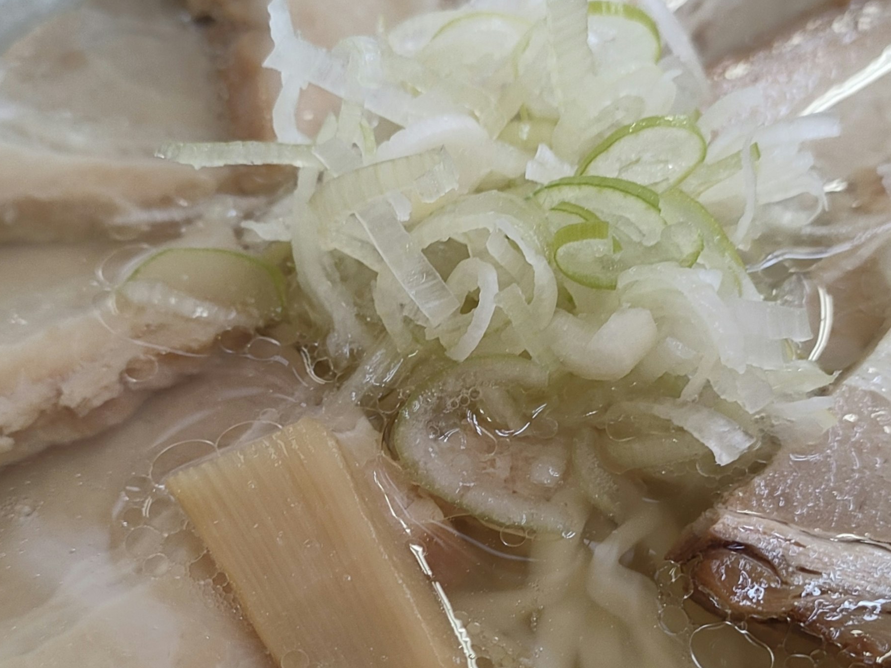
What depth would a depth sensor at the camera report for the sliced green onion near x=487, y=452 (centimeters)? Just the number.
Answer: 14.4
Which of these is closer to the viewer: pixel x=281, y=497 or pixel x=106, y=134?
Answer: pixel x=281, y=497
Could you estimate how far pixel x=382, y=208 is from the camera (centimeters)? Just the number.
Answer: 13.7
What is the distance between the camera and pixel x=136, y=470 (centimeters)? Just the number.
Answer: 14.6
